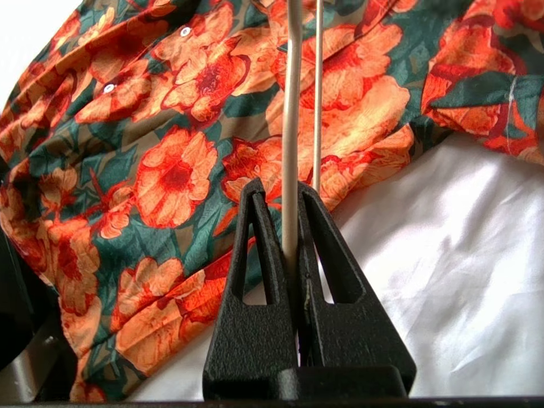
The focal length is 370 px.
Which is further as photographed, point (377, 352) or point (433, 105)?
point (433, 105)

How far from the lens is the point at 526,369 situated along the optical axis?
0.640 feet

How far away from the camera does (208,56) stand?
36.7 cm

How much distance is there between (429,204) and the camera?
239 mm

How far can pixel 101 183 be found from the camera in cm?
36.9

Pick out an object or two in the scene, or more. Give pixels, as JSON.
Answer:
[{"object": "hanger", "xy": [290, 130]}]

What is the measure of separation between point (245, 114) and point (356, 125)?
0.093 meters

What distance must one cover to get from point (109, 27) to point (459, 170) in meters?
0.417

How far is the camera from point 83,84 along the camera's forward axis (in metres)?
0.423

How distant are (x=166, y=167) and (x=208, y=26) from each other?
15.7cm

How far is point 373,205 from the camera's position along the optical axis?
253 millimetres

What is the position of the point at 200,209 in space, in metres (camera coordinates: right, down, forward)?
(-0.060, 0.005, 0.303)

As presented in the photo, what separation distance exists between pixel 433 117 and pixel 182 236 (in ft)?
0.666

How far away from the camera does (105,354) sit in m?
0.302

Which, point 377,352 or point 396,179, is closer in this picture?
point 377,352

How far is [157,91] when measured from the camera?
1.262 feet

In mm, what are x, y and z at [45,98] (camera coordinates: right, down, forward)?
(-292, -136, 454)

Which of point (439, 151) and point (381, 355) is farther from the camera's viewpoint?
point (439, 151)
